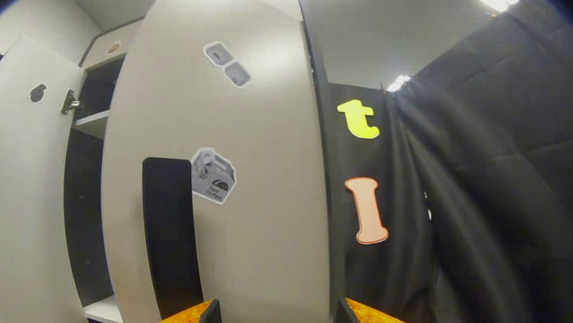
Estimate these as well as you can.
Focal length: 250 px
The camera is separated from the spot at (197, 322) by 100 millimeters.
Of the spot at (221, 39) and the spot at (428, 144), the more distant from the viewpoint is the spot at (428, 144).
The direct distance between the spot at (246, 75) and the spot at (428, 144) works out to 880 millimeters.
